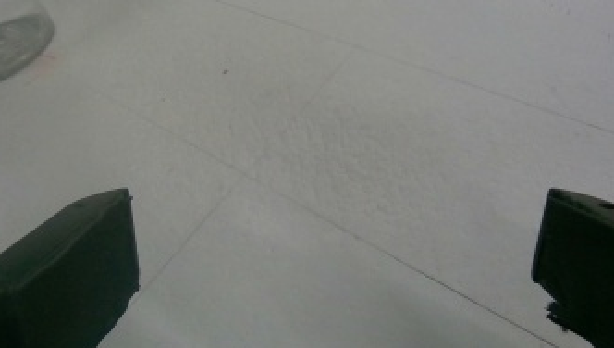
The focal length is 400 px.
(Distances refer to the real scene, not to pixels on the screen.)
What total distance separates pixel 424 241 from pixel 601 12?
0.554 feet

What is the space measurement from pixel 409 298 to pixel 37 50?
0.823 ft

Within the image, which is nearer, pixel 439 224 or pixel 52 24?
pixel 439 224

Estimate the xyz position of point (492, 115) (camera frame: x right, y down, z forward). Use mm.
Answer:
(83, -26, 181)

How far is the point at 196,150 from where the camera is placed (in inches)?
7.25

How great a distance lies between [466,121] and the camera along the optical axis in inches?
7.12

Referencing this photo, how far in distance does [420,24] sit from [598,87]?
8.9 cm

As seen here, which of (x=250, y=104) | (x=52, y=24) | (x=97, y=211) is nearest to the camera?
(x=97, y=211)

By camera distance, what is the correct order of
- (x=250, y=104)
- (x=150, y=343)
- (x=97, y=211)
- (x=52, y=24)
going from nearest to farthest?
1. (x=97, y=211)
2. (x=150, y=343)
3. (x=250, y=104)
4. (x=52, y=24)

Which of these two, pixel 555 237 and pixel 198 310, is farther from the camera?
pixel 198 310

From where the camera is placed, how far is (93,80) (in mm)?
218

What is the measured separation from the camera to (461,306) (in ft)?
0.450

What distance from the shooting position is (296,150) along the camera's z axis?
179mm

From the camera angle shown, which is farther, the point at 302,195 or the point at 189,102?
the point at 189,102

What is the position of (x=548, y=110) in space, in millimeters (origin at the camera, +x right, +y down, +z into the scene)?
(107, -28, 181)

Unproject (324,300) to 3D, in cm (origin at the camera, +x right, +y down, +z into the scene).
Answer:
(0.6, 4.5, 14.2)

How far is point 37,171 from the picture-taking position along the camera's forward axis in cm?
18.7

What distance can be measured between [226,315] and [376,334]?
0.173 feet

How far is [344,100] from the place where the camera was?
19.4 cm

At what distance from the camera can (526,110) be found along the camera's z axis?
18.2 centimetres

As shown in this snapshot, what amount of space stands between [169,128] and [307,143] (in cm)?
6.9

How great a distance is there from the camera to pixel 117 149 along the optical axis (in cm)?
19.0
